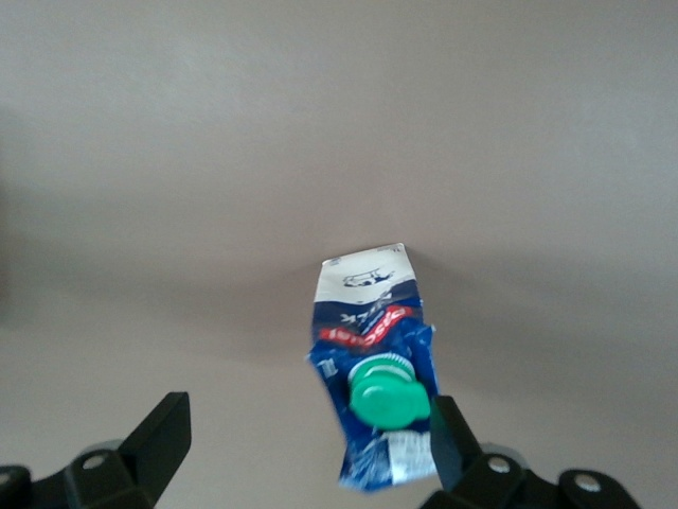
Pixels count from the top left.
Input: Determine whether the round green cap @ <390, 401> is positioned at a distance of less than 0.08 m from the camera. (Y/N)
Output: N
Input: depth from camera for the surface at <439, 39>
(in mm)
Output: It's about 326 mm away.
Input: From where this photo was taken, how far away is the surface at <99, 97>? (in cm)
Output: Depth: 35.8 cm.
